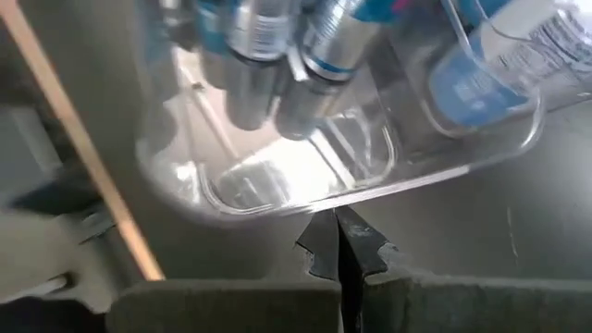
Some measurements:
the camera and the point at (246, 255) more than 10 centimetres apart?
Yes

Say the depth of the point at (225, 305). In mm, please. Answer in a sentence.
Relative to the camera, the point at (225, 305) sits at a depth of 35 millimetres.

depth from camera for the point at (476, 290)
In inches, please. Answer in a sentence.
The point at (476, 290) is at a depth of 1.4 inches.

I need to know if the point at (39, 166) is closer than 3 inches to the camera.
No

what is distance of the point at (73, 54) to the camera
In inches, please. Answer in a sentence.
The camera sees the point at (73, 54) at a depth of 8.0 inches.

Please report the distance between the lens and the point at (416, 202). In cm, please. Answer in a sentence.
The depth of the point at (416, 202) is 23.4 centimetres.

